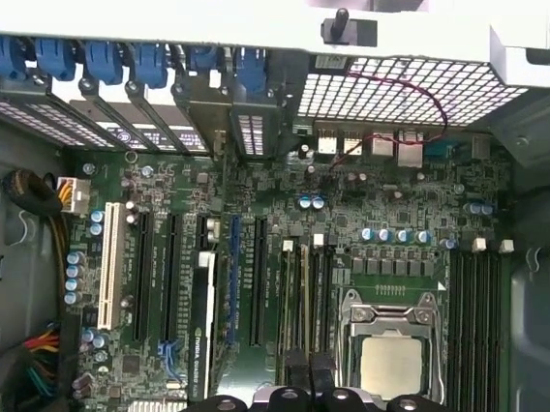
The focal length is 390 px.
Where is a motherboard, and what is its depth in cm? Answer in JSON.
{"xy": [223, 265], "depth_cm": 21.1}
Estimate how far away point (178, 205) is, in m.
0.276
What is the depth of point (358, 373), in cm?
27.0
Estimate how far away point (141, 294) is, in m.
0.262
